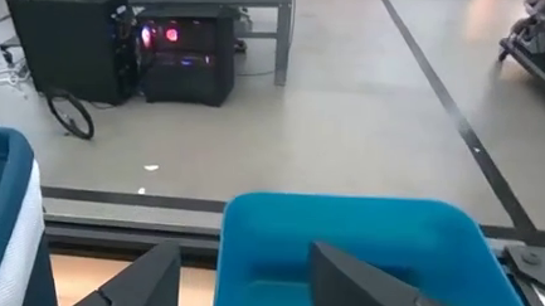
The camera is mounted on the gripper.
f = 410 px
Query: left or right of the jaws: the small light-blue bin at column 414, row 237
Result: From what I can see, right.
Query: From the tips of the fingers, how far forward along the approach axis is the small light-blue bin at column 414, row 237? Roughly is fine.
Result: Something like 4 in.
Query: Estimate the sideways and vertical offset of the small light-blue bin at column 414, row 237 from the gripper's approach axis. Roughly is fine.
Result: You'd move 4 in right and 2 in down.
